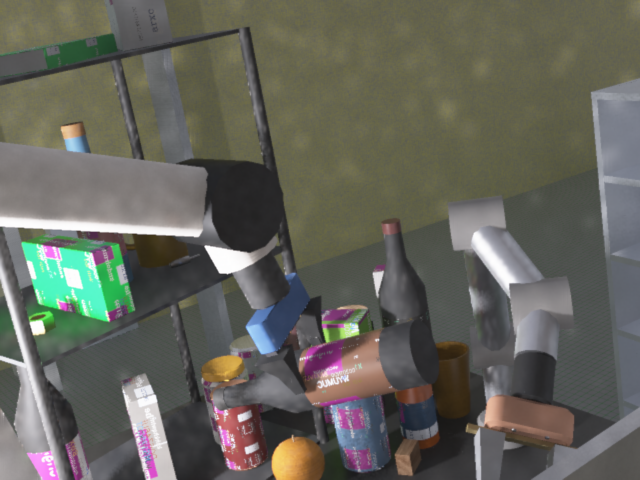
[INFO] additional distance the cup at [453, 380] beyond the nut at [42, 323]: 0.8 ft
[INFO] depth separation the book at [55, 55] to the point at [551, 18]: 13.7 ft
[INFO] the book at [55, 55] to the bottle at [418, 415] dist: 2.3 ft
